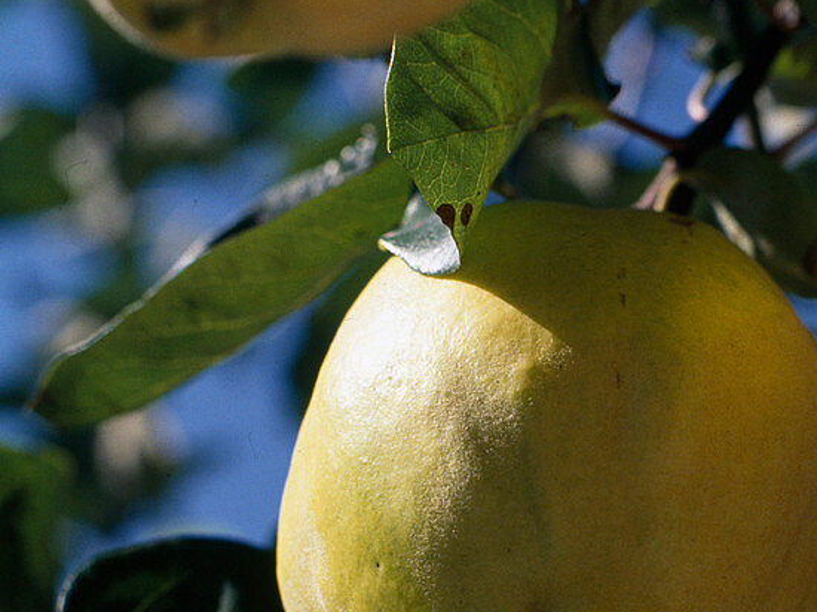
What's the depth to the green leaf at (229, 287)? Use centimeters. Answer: 39.9 cm
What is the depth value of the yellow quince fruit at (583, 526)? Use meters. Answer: 0.315 m
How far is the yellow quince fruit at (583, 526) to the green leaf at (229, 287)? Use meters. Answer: 0.109 m
